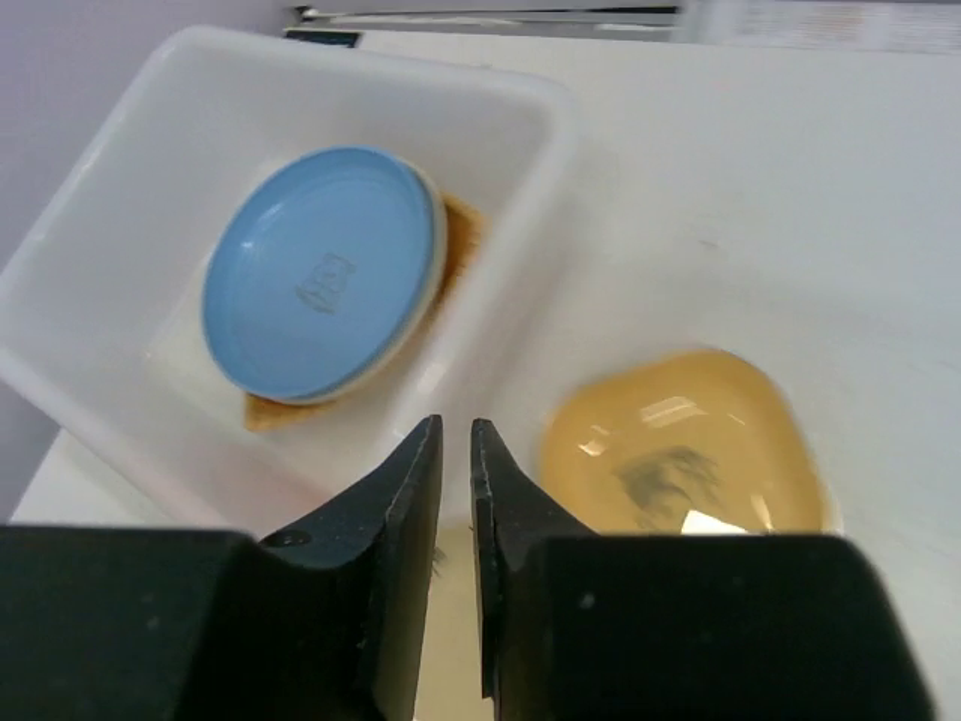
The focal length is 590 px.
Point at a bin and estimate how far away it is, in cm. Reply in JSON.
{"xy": [556, 165], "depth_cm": 29.2}
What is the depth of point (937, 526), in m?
0.298
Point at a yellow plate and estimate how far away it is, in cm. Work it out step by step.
Location: (682, 442)
Opposite edges: (540, 443), (803, 440)
Span in pixels = sqrt((803 - 540)**2 + (443 - 440)**2) = 263 px
True span ~ 14.1 cm
Distance = focal length * true span / span in pixels = 590 * 14.1 / 263 = 31.6 cm
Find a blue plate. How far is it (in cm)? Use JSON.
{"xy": [323, 272], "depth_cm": 40.5}
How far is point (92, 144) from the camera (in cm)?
44.5
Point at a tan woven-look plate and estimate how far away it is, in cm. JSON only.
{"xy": [460, 229], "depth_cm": 36.9}
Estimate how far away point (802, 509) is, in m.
0.312
